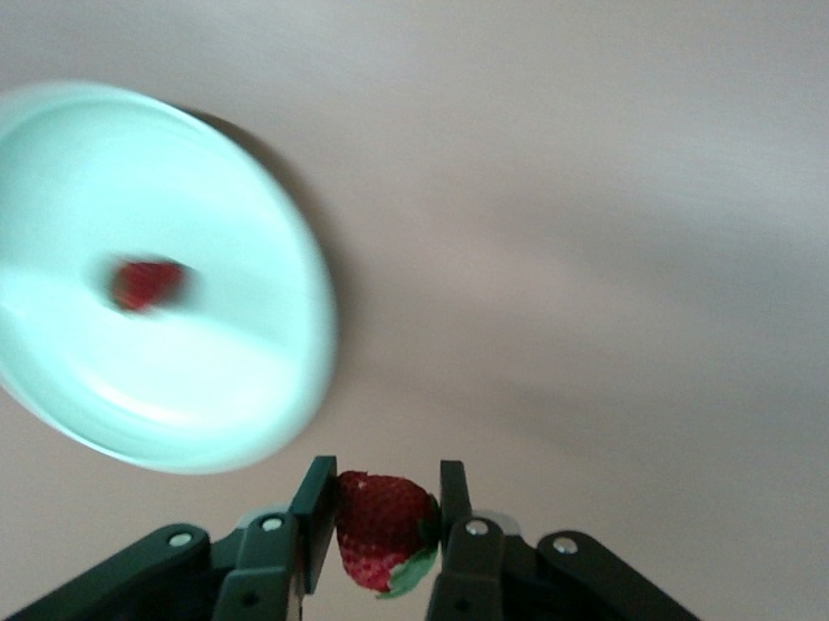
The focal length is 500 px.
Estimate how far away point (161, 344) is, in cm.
27.0
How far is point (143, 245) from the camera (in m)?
0.25
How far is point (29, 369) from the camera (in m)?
0.27
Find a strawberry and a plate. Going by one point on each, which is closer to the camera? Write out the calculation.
Strawberry: at (386, 518), depth ≈ 13.7 cm
Plate: at (197, 384), depth ≈ 27.4 cm
Compare the depths: 13.7 < 27.4
Answer: strawberry
